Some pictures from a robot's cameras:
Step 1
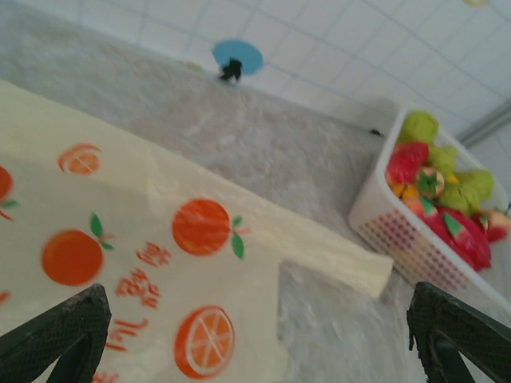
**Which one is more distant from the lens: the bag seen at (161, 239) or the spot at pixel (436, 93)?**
spot at pixel (436, 93)

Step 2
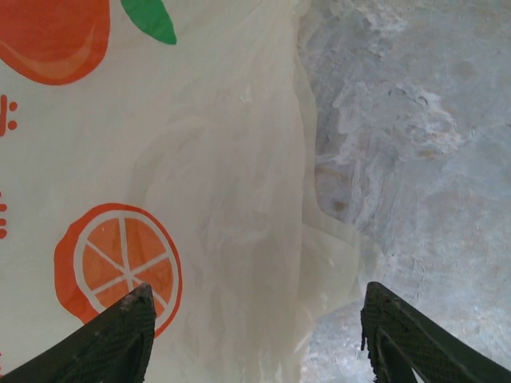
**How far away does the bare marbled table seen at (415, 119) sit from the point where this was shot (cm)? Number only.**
12.3

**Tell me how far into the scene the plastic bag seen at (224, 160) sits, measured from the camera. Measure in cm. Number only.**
12.9

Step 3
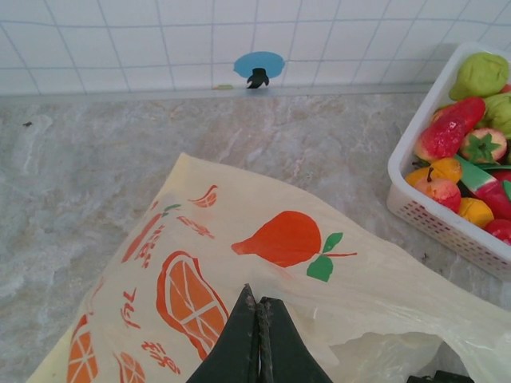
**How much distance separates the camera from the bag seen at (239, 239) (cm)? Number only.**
19.7

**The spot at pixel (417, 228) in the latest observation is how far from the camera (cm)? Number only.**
45.3

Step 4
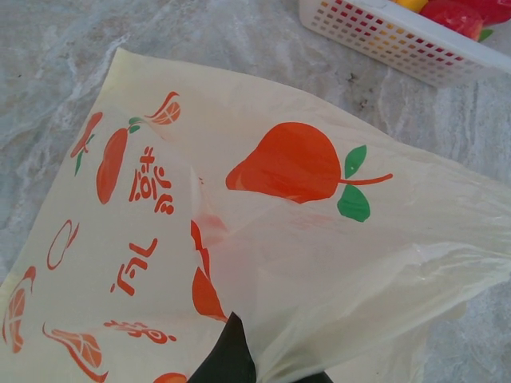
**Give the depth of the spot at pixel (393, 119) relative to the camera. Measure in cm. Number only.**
35.5

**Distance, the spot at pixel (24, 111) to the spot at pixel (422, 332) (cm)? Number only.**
45.4

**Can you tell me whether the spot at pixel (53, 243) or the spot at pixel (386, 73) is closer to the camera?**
spot at pixel (53, 243)

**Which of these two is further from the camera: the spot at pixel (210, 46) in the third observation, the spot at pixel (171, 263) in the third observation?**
spot at pixel (210, 46) in the third observation

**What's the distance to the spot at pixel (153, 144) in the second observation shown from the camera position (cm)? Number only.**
13.1

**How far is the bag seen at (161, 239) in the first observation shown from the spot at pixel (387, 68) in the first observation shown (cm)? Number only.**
52.7

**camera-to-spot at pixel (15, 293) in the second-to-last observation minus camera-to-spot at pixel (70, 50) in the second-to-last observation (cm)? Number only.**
-10.9

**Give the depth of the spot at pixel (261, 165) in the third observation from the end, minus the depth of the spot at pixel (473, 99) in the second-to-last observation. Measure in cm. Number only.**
-31.6

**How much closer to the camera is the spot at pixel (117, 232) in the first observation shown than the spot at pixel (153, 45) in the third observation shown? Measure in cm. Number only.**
20.0

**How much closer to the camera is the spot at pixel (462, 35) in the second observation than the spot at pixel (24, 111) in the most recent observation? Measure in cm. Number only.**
17.9

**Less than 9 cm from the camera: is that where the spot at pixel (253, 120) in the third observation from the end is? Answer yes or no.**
no

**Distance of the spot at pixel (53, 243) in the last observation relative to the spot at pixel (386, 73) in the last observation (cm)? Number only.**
38.3

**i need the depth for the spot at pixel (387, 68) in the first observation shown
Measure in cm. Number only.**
58.8

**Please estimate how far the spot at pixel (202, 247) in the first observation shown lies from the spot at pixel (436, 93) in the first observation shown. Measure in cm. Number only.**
62.2

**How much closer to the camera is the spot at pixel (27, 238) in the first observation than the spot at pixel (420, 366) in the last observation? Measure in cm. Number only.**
6.7

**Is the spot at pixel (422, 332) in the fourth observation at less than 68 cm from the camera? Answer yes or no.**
yes

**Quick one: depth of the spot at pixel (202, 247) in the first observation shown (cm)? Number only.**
31.7

